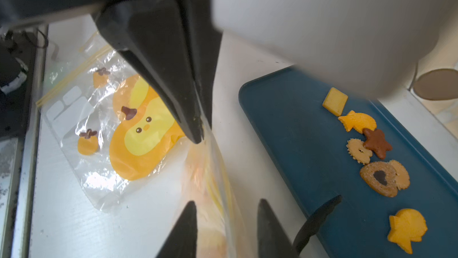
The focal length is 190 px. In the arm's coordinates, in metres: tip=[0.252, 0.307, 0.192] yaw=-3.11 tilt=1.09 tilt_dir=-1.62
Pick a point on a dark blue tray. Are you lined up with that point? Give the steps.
Dark blue tray: at (304, 137)
Where the gripper would land if lowered straight down: (201, 235)
Gap right in the image ≈ 0.164 m
Gap up in the image ≈ 0.135 m
Image right, in the arm's axes = (cos(yaw), sin(yaw)) = (cos(-3.11), sin(-3.11)) = (-1.000, -0.032)
Image up, in the arm's axes = (-sin(yaw), cos(yaw)) = (0.032, -1.000)
Move = gap right × image right + gap up × image up = 0.164 × (-1.000, -0.032) + 0.135 × (0.032, -1.000) = (-0.160, -0.140) m
Goal = tip + move = (0.252, 0.307) + (-0.160, -0.140) = (0.092, 0.167) m
Distance to move = √((-0.160)² + (-0.140)²) = 0.213 m
Lined up (within 0.02 m)? 0.213 ≥ 0.02, so no
